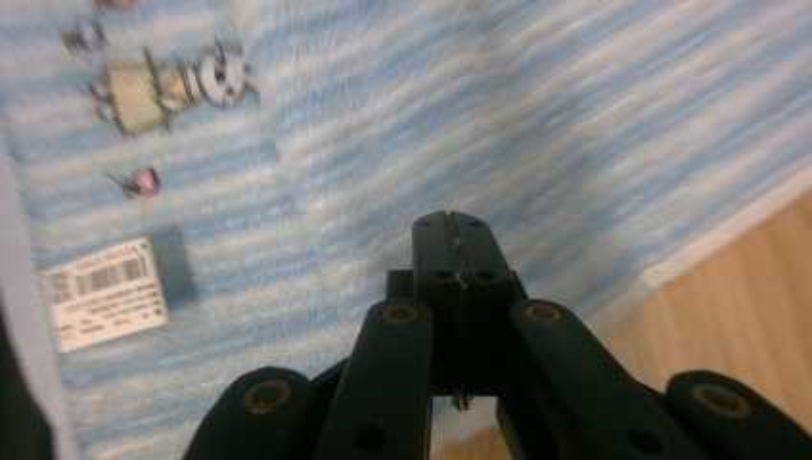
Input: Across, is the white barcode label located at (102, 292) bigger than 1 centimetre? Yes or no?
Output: yes
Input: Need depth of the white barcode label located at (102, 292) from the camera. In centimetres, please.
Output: From the viewpoint of this photo, the white barcode label located at (102, 292) is 13 centimetres away.
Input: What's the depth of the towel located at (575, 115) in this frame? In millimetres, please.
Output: The towel located at (575, 115) lies at roughly 142 millimetres from the camera.
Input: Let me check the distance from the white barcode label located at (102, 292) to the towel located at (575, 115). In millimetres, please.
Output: The segment joining the white barcode label located at (102, 292) and the towel located at (575, 115) has a length of 166 millimetres.
